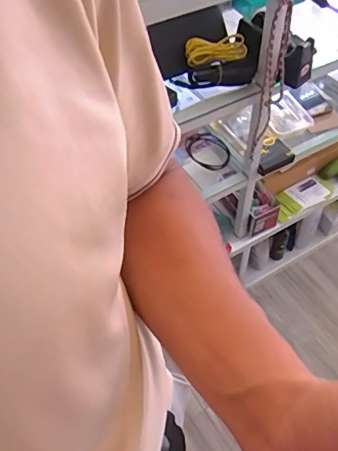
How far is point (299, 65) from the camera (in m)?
0.848
